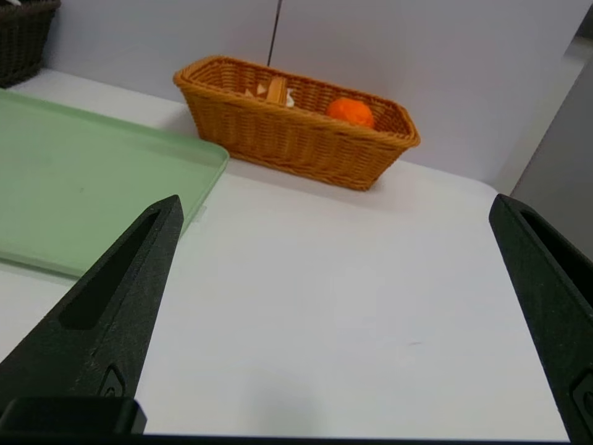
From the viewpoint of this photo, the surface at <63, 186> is 364 mm away.
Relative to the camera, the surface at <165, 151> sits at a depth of 469 mm.
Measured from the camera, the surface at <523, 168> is 651 mm away.
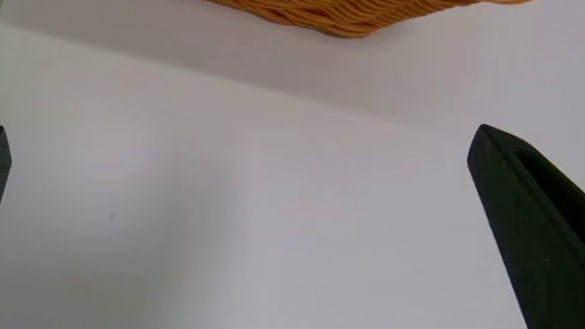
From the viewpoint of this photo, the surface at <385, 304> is 264 mm away.
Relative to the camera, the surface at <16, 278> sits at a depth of 208 mm.
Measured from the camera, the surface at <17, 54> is 242 mm away.
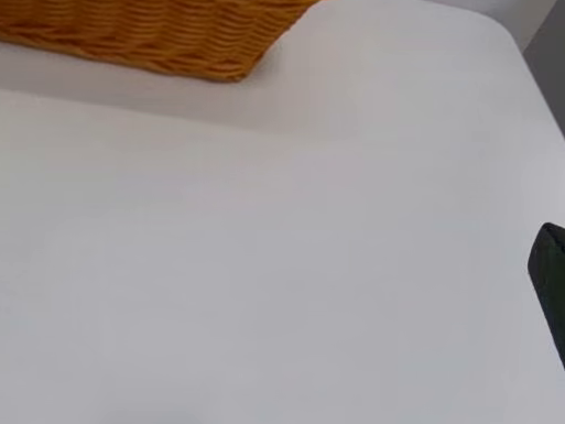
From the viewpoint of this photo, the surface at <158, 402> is 275 mm away.
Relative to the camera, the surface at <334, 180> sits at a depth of 408 mm.
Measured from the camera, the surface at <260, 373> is 301 mm away.
